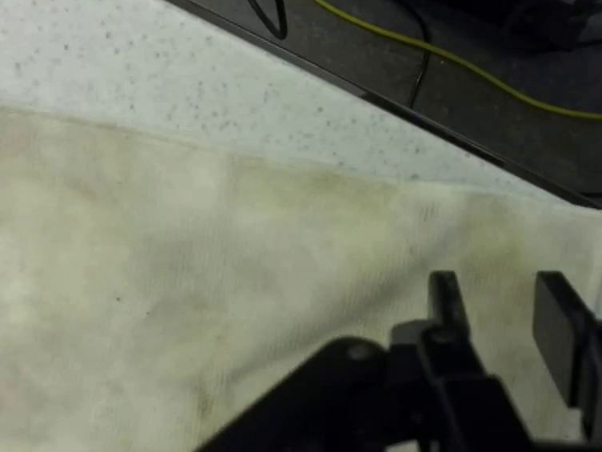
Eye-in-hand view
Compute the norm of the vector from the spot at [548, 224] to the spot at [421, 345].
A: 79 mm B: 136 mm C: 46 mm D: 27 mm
B
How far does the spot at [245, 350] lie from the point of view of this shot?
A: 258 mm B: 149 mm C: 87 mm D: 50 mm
A
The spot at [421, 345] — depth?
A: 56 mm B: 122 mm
B
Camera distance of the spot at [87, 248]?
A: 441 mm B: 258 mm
B
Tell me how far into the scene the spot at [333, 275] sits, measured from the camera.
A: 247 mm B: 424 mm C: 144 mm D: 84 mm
A
